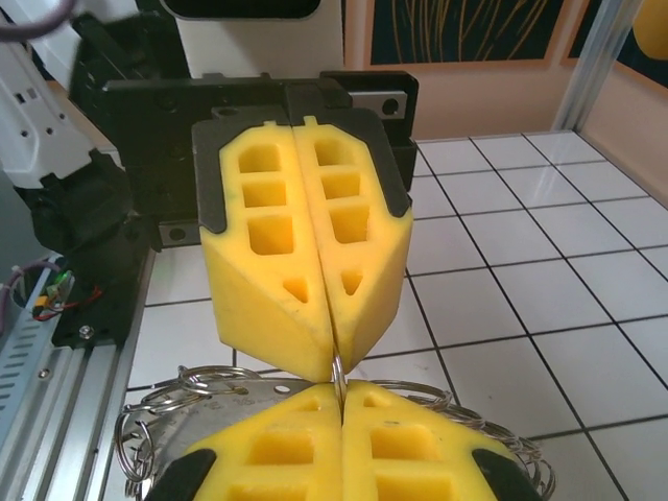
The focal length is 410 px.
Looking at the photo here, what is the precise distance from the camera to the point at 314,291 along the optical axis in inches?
3.35

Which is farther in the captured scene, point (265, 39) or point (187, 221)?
point (187, 221)

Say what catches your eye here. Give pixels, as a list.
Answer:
- keyring [339, 372]

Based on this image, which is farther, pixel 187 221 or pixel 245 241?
pixel 187 221

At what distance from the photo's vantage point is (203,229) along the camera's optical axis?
0.090 meters

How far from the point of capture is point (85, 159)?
1.224 ft

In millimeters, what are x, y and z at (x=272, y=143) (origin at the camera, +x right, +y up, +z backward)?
(-16, 29, -107)

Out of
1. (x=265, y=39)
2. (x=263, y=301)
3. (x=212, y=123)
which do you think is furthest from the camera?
(x=265, y=39)

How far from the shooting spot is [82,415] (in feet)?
1.183

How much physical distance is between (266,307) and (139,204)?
0.259 ft

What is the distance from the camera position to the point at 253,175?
0.328 feet

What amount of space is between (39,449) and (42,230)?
0.619 ft

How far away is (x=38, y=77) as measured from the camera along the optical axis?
0.333 m

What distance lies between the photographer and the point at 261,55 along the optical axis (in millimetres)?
134

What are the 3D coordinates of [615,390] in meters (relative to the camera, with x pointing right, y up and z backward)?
(0.262, -0.127, -0.380)

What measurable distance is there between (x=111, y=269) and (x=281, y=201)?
406 millimetres

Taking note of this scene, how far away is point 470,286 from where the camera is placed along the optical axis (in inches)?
18.62

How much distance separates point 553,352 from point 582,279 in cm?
12.3
